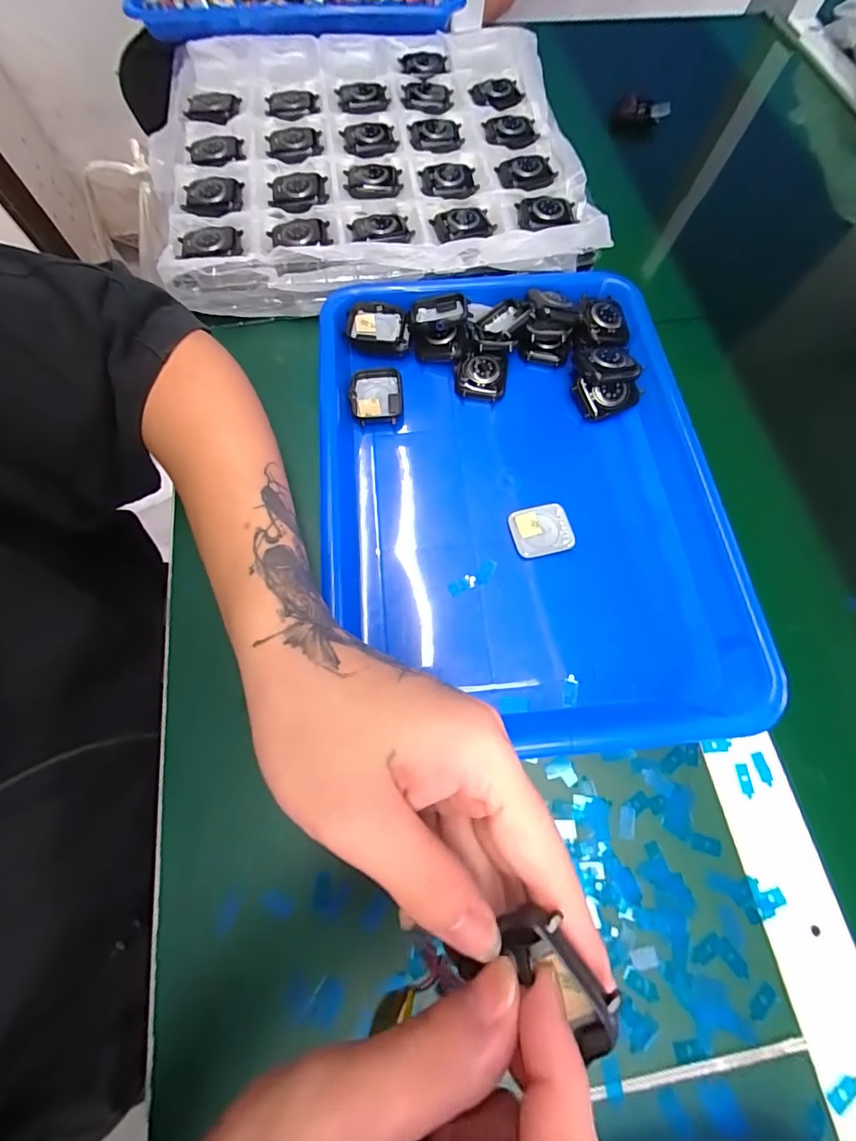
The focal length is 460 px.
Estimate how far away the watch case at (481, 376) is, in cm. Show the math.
Edges: (454, 376), (506, 376)
Actual span ≈ 3.9 cm
Apparent span = 506 − 454 = 52 px
Depth = focal length × actual span ÷ apparent span = 460 × 3.9 ÷ 52 = 34.5 cm
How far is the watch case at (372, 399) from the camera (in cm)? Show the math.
Edges: (375, 369), (375, 423)
Actual span ≈ 4.0 cm
Apparent span = 423 − 369 = 54 px
Depth = focal length × actual span ÷ apparent span = 460 × 4.0 ÷ 54 = 34.1 cm
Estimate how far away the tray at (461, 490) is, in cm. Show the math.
Edges: (554, 274), (554, 756)
Actual span ≈ 32.7 cm
Apparent span = 756 − 274 = 482 px
Depth = focal length × actual span ÷ apparent span = 460 × 32.7 ÷ 482 = 31.2 cm
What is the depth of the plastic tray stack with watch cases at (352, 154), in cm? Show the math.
Edges: (152, 189), (584, 169)
Actual span ≈ 39.8 cm
Apparent span = √((584 − 152)² + (189 − 169)²) = 432 px
Depth = focal length × actual span ÷ apparent span = 460 × 39.8 ÷ 432 = 42.4 cm
